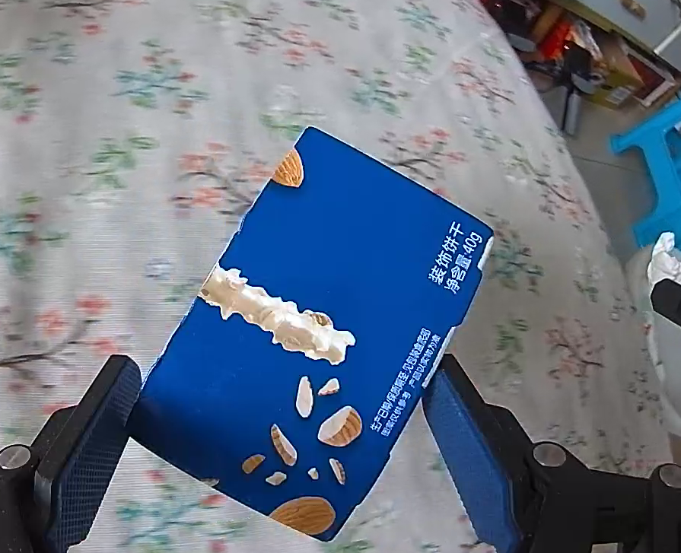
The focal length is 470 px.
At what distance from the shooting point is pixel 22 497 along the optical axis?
5.7 cm

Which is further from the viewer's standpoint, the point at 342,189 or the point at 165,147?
the point at 165,147

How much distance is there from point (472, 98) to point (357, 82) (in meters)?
0.09

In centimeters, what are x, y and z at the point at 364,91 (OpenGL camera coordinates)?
(1.5, 10.2, -24.6)

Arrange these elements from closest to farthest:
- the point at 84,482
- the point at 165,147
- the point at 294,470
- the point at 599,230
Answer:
1. the point at 84,482
2. the point at 294,470
3. the point at 165,147
4. the point at 599,230

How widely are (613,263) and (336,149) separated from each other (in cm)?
26.4

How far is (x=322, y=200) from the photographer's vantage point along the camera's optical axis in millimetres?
102

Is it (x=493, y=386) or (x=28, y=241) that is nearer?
(x=28, y=241)

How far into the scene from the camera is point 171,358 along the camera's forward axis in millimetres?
94

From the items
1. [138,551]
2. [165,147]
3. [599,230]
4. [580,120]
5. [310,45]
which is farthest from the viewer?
[580,120]

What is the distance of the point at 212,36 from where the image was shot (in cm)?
21.9

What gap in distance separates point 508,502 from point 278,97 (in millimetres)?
207

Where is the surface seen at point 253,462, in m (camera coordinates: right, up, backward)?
(-0.017, -0.039, -0.092)

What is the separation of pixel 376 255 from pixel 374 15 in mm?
246

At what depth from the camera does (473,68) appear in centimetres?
30.2

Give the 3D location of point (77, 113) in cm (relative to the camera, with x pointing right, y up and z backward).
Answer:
(-11.4, 7.0, -17.2)

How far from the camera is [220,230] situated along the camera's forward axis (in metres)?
0.18

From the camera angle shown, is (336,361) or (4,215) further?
(4,215)

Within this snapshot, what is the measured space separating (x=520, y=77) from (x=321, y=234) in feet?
0.99

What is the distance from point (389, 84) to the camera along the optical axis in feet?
0.84

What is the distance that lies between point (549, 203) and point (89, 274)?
0.856ft

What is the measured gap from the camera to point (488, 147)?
27.2 centimetres

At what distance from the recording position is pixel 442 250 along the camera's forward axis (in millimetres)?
106
